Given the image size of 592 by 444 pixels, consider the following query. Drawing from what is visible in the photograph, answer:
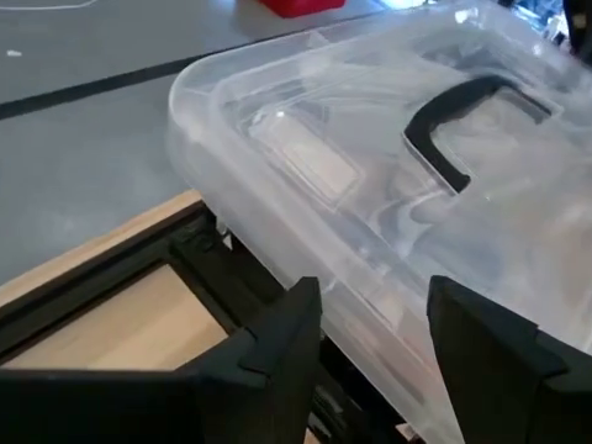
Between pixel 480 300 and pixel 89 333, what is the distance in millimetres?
228

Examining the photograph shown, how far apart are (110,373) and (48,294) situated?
0.778ft

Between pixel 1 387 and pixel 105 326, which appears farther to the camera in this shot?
pixel 105 326

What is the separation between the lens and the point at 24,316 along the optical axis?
0.758 ft

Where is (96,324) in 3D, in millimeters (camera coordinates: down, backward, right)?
(61, -243, -117)

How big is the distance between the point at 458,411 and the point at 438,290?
0.026 metres

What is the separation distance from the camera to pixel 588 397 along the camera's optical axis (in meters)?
0.044

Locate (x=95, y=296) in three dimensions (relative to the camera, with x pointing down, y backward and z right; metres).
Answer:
(0.045, -0.246, -0.119)

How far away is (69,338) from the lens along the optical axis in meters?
0.235

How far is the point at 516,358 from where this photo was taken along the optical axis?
0.194 feet

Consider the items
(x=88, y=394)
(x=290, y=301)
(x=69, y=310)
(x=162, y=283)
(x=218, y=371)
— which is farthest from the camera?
(x=162, y=283)

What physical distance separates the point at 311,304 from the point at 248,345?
2.2 cm

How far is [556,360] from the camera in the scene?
0.057 m

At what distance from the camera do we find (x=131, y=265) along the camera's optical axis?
26.2 cm

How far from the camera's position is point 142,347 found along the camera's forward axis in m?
0.241

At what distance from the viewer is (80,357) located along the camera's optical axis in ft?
0.754

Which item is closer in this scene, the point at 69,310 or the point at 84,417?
the point at 84,417
